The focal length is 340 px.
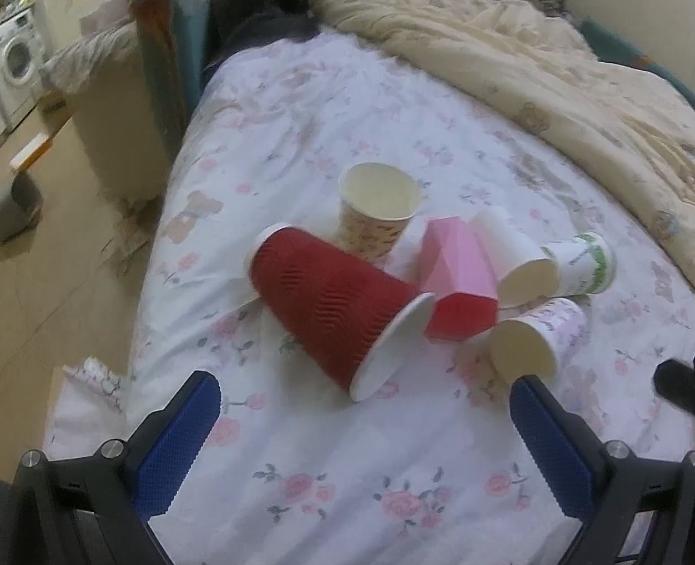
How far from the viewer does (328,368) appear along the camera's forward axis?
21.2cm

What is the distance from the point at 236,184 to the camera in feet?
1.087

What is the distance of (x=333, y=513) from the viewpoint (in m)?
0.184

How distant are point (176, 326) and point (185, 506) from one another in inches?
5.16

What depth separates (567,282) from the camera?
0.277 meters

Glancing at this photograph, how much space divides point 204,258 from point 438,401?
223 millimetres

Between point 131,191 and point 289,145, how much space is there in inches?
28.13

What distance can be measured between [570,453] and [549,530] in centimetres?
20.6

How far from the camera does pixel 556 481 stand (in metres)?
0.068

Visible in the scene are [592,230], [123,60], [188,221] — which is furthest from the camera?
[123,60]

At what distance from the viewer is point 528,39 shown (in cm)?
77.4

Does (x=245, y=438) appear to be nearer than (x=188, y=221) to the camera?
Yes

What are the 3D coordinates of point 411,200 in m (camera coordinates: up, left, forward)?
(0.068, -0.052, 0.272)

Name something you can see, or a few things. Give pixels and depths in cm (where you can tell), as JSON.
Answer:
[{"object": "plain white cup", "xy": [515, 257], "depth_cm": 26.0}, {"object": "floral-print cup", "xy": [537, 335], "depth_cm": 21.9}, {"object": "grey bin", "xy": [11, 210]}, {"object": "green-printed cup", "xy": [584, 263], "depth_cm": 27.3}, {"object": "red ribbed cup", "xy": [331, 304], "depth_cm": 20.7}, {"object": "pink faceted cup", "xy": [456, 283], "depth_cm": 24.0}]

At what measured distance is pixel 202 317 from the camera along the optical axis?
24.5cm

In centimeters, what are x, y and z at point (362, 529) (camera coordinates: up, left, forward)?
(-16.0, -0.8, 18.0)

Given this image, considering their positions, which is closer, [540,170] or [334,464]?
[334,464]

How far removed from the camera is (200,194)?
12.48 inches
